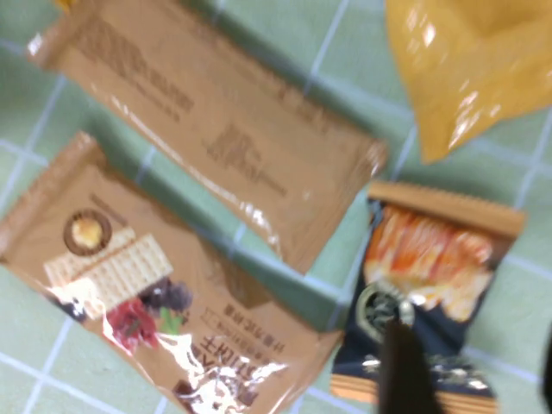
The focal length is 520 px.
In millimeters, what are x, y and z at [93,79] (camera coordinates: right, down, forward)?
(-74, -57, 217)

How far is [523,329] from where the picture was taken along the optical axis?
21.2 cm

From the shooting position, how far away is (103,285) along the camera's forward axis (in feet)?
0.661

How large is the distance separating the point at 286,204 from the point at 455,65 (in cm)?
8.6

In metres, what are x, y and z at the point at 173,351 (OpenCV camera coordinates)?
(-0.038, 0.050, 0.198)

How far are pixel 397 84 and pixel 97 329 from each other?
0.159 m

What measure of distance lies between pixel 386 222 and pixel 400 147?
0.037m

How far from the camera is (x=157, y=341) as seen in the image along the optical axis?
19.9cm

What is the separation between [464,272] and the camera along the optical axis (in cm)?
19.6

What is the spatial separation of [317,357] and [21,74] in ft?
0.576

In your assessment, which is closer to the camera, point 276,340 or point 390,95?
point 276,340

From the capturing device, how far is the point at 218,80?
215 millimetres

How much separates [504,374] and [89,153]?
0.189m

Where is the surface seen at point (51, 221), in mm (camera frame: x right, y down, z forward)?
(-87, 1, 206)

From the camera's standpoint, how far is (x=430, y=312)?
0.191 metres

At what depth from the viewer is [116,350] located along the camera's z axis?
200mm

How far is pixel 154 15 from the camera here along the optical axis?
8.61 inches

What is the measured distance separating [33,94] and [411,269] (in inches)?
6.93

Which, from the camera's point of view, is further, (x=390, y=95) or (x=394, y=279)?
(x=390, y=95)

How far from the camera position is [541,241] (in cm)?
21.6
